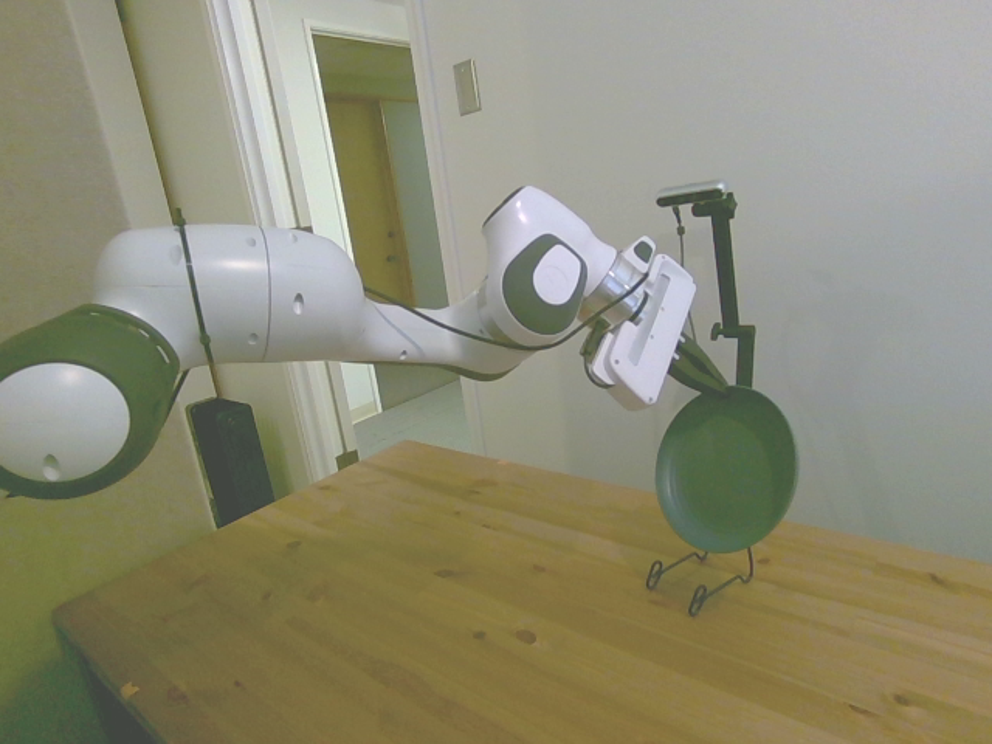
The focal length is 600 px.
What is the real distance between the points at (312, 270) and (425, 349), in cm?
19.2
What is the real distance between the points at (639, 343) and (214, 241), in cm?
43.0
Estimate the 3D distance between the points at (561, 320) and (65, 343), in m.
0.389
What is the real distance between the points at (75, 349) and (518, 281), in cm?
35.0
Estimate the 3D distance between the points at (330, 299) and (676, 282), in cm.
42.7
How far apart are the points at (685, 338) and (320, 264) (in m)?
0.433
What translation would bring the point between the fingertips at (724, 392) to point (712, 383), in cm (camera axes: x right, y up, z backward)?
-2.3, 1.2, 2.2
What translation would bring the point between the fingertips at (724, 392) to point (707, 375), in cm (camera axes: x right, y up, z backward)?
-2.8, 2.1, 2.2
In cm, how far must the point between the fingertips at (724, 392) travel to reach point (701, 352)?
6.0
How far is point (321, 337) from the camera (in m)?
0.478
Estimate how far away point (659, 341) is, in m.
0.673
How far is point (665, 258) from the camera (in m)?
0.713
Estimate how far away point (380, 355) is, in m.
0.599
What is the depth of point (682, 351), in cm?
69.7
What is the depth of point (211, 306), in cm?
42.6
